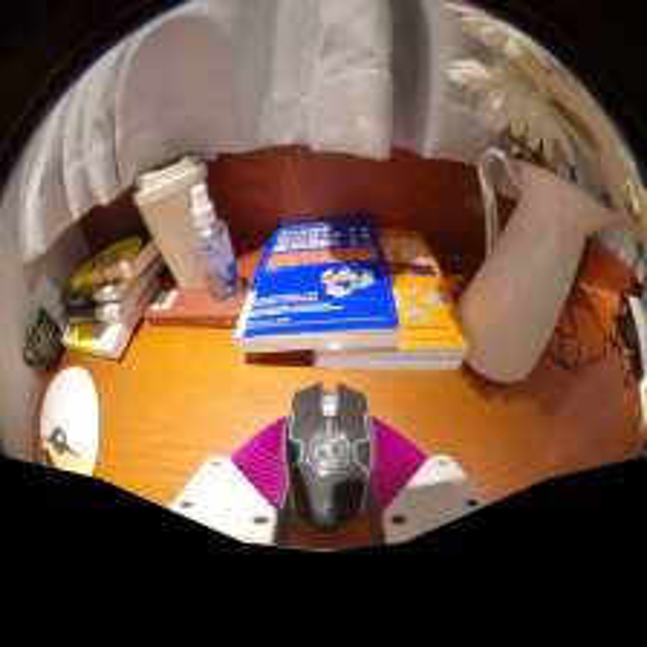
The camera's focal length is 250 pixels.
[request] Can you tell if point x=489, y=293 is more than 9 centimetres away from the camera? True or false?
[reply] True.
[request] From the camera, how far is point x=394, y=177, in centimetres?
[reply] 29.2
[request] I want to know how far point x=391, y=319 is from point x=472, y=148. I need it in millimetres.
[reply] 204
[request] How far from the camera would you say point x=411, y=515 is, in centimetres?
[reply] 6.1
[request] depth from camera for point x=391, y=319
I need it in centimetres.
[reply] 20.6
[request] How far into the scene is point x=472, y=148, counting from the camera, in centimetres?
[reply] 17.7
